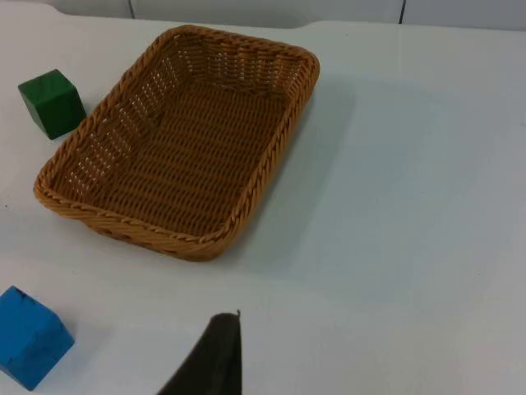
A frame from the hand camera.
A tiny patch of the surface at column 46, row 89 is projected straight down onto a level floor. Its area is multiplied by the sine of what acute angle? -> approximately 89 degrees
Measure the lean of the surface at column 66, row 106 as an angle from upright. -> approximately 0 degrees
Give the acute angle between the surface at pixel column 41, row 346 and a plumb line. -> approximately 0 degrees
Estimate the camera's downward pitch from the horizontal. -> approximately 49 degrees
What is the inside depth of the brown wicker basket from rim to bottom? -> approximately 5.5 centimeters
